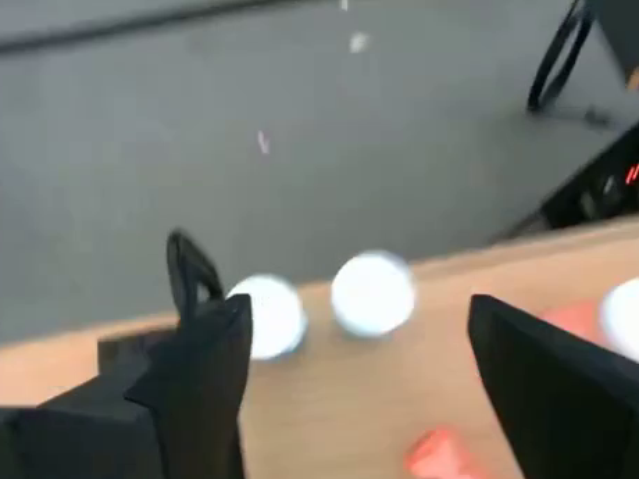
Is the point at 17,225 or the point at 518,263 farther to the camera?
the point at 17,225

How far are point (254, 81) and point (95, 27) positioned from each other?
1.944 ft

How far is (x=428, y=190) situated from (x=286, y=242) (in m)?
0.43

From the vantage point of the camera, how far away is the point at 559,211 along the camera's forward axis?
3.879 ft

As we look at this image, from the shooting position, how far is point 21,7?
1.52 m

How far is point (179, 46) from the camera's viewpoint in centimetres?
145.6

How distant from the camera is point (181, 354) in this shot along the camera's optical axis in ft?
0.24

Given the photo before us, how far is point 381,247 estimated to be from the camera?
1.24 m

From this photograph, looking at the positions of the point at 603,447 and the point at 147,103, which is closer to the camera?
the point at 603,447

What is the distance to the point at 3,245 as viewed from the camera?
49.89 inches

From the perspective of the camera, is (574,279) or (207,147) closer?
(574,279)

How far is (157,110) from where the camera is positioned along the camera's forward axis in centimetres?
138.6

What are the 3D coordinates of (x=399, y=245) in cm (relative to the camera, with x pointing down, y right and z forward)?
(1.5, 21.9, 123.9)

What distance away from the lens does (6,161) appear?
1346mm

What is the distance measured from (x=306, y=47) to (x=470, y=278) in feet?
4.57

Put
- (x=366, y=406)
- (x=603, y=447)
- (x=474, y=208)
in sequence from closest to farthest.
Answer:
(x=603, y=447), (x=366, y=406), (x=474, y=208)

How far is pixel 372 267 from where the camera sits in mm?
147

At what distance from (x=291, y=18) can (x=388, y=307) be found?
153.8cm

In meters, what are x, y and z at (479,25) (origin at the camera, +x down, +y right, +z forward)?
(-0.693, 0.519, 1.451)

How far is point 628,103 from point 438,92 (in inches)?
22.35

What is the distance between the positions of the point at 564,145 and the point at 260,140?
2.941 ft

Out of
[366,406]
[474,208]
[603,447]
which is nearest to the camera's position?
[603,447]

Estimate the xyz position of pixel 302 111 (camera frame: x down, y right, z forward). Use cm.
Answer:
(-38.9, -5.3, 137.3)
